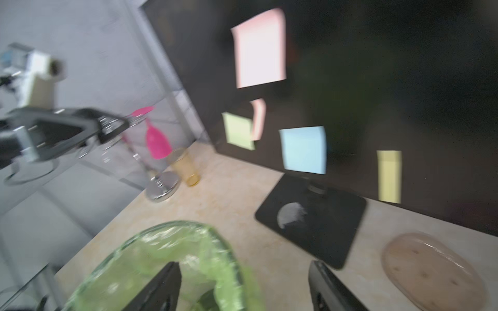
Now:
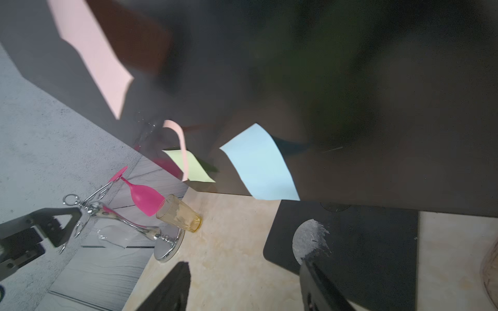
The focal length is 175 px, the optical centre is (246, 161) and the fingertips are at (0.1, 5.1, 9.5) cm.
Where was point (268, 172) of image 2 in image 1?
[308, 153]
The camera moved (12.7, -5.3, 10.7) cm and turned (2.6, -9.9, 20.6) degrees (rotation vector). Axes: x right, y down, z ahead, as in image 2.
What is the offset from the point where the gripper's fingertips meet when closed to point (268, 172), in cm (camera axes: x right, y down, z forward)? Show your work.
Same point in image 1: (308, 153)
Lens distortion: small
Corrected for the turn = (308, 153) rotated by (-2.6, 9.9, -20.6) degrees = (338, 132)
Disparity in x = 338 − 268 = 70 px
Pixels from centre = 338 − 246 = 92 px
Depth = (focal length × move right − pixels from centre × move ahead) / disparity = (175 × 12.7 − 92 × 10.7) / 70 = (2222.5 − 984.4) / 70 = 1238.1 / 70 = 17.7 cm
Right of the camera = (x − centre x) × depth / focal length = (268 − 246) × 17.7 / 175 = 2.2 cm
Down from the camera = (y − centre y) × depth / focal length = (172 − 161) × 17.7 / 175 = 1.1 cm
Offset = (right, down, depth) − fingertips = (2.2, 1.1, 17.7) − (0.1, 5.1, 9.5) = (2.1, -4.0, 8.2) cm
Between the fingers? no
